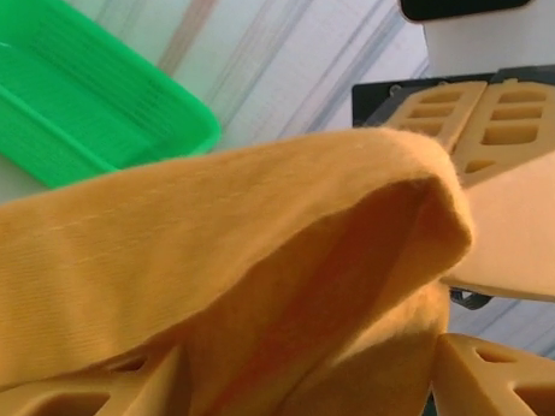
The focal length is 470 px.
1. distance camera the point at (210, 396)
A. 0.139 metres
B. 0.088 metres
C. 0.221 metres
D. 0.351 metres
B
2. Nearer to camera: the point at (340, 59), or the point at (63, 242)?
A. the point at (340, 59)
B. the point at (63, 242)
B
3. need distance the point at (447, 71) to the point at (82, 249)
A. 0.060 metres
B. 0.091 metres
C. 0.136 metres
C
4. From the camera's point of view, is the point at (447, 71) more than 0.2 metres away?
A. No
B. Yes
A
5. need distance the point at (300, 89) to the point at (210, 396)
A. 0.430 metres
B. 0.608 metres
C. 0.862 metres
B
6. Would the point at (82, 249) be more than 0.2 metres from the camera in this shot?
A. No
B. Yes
A
